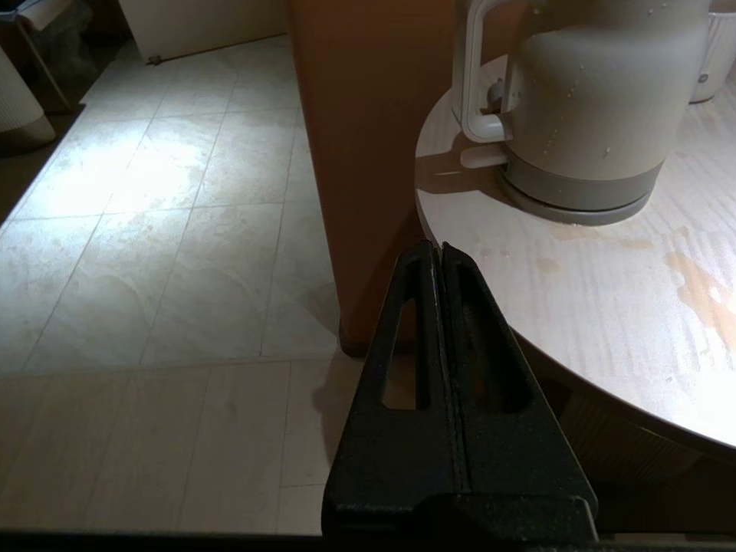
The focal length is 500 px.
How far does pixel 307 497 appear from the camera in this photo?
1060 millimetres

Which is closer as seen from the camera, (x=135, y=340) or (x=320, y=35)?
(x=320, y=35)

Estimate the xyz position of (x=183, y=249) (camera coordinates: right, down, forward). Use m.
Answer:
(-0.585, -0.084, 1.616)

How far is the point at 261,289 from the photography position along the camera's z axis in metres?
1.471

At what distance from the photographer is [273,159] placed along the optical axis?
191.1cm

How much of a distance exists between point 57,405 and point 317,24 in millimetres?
1129

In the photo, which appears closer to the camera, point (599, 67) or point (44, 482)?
point (599, 67)

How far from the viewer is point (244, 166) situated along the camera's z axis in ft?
6.220

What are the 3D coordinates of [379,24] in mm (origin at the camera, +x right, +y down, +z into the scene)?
(15, -347, 694)

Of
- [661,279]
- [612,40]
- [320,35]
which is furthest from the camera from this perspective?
[320,35]

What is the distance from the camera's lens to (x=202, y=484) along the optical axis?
43.22 inches

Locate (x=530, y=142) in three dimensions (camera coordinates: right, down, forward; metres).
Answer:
(0.129, -0.107, 0.396)

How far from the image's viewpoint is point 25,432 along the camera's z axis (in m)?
1.229

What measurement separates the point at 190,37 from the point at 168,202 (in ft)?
3.975

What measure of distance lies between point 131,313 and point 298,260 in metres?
0.496

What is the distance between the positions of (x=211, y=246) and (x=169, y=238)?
15.8 cm

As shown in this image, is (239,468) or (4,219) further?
(4,219)

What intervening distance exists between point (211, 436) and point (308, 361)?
285 mm

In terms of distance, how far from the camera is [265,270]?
1.519 metres

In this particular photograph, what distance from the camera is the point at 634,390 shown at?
12.61 inches

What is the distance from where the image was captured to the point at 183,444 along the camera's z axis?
1.166 m

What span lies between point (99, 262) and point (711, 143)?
164.1 centimetres

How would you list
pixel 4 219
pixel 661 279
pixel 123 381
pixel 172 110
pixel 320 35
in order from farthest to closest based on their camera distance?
1. pixel 172 110
2. pixel 4 219
3. pixel 123 381
4. pixel 320 35
5. pixel 661 279
